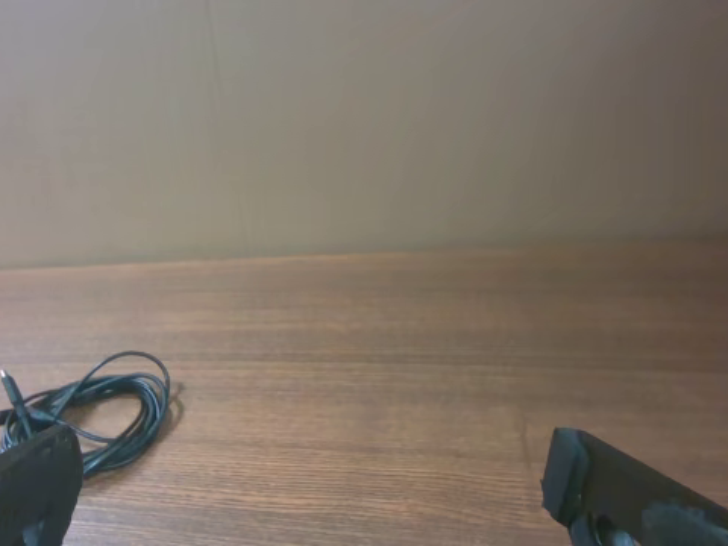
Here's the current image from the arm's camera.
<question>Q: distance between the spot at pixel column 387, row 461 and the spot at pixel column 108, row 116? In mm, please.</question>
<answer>525</answer>
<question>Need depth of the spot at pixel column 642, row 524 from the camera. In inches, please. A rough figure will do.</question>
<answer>3</answer>
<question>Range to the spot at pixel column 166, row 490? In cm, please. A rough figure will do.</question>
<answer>31</answer>
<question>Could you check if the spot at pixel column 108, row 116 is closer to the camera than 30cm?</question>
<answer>no</answer>
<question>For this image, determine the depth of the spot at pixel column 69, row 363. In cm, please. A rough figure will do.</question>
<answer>45</answer>
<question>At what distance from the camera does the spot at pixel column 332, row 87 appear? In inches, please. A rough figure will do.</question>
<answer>22</answer>
